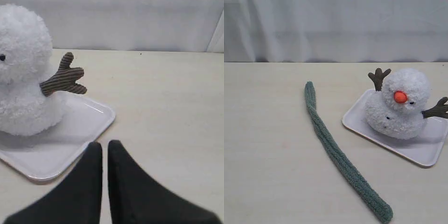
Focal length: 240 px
The distance between the lens and point column 166, row 149 is 38.5 centimetres.
Between point column 26, row 191 and the white tray at pixel column 81, row 122, the object deeper in the scene is the white tray at pixel column 81, row 122.
Of point column 212, row 58 and point column 21, row 151, the lower depth value goes to point column 21, row 151.
Point column 30, row 121 sits 32.9 centimetres from the camera.
From the viewpoint of this photo, point column 1, row 201 is 28.8 centimetres away.
